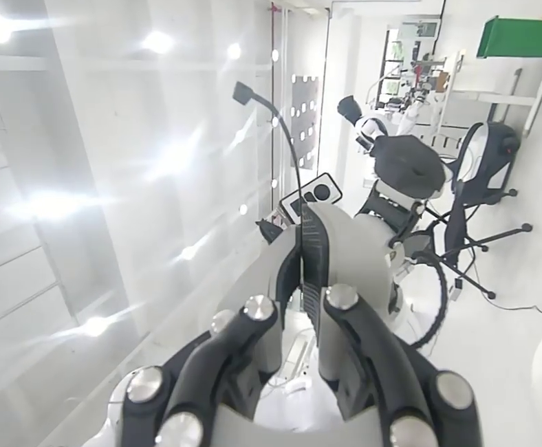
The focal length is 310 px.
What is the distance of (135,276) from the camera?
4664mm

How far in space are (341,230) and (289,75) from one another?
26.376 ft

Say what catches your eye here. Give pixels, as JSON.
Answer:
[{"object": "black zip tie", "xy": [278, 114]}]

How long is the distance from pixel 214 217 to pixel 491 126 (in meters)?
5.148

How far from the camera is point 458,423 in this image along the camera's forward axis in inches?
2.73

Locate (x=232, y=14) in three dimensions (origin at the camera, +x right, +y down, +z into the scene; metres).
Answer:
(-0.653, -3.789, 5.621)

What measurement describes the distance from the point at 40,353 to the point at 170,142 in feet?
10.208

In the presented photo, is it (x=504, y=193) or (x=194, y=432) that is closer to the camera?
(x=194, y=432)

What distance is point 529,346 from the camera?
1665mm

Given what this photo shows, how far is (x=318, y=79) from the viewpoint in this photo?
23.770 ft

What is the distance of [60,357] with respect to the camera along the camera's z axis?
4.162 metres

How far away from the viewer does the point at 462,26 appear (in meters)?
4.985

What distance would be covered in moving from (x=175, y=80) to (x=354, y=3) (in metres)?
4.416

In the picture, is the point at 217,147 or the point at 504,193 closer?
the point at 504,193

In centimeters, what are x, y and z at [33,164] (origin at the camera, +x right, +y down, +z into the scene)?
(-248.4, -63.0, 351.3)

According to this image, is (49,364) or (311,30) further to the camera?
(311,30)

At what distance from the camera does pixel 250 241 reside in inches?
302.23

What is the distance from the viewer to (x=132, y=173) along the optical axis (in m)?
4.341
